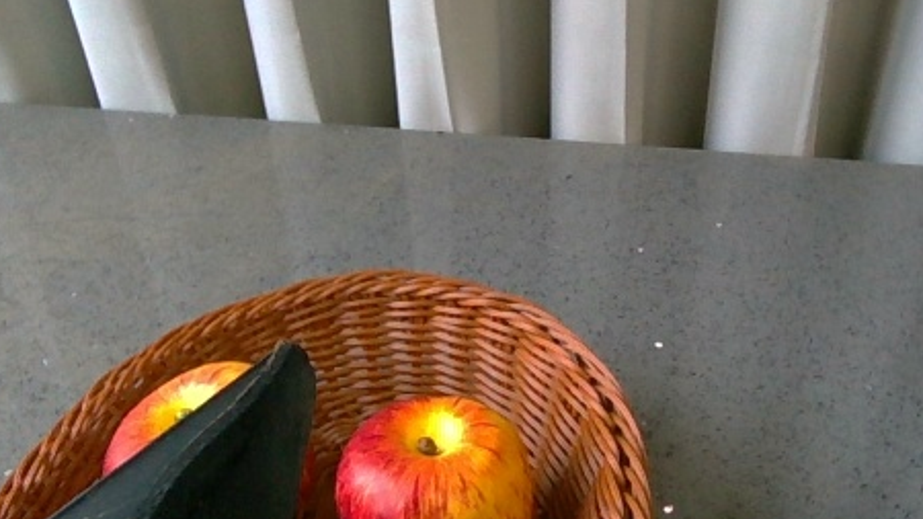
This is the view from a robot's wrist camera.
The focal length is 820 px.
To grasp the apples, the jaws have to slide left.
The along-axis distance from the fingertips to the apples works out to 0.116 metres.
